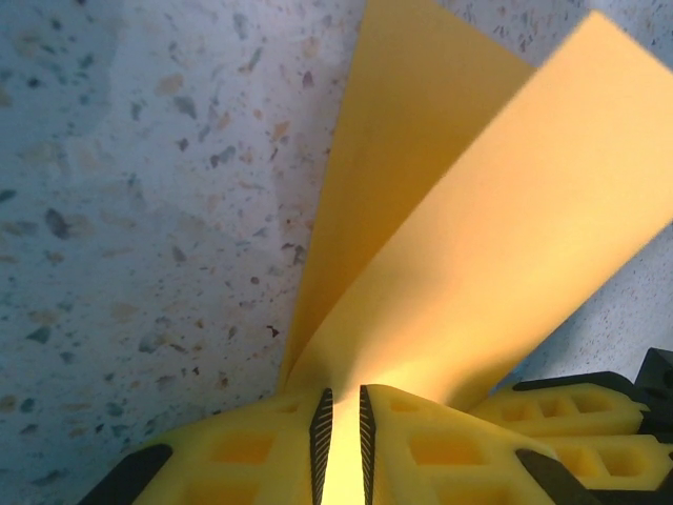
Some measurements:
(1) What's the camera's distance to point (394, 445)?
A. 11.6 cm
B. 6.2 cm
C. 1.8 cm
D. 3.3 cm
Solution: B. 6.2 cm
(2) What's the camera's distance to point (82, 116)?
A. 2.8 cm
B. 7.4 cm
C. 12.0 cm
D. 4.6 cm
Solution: D. 4.6 cm
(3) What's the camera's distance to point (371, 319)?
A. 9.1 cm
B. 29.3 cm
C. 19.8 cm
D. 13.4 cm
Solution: A. 9.1 cm
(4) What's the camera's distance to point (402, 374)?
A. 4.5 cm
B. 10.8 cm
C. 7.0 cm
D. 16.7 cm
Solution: B. 10.8 cm
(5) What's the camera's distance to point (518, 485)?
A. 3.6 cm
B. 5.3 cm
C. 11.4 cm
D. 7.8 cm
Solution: B. 5.3 cm
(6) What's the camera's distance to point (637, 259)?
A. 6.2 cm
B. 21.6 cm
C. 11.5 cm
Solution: B. 21.6 cm
